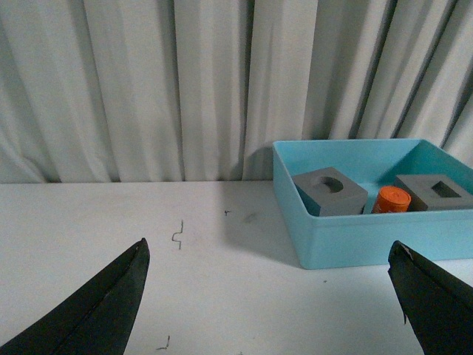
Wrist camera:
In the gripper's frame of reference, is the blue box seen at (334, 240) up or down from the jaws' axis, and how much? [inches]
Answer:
Down 7.5 in
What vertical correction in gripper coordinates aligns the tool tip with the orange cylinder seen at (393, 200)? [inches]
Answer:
Down 6.7 in
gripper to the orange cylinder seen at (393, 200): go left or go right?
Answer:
Right
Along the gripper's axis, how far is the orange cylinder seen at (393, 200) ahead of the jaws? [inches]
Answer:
11.1 in
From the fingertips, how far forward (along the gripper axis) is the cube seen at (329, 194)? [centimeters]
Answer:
29.9 cm
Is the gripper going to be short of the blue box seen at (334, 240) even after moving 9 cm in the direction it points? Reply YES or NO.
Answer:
YES
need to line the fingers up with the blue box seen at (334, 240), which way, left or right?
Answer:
Right
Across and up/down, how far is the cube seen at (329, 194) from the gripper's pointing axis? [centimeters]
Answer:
Right 13.2 cm; down 16.9 cm
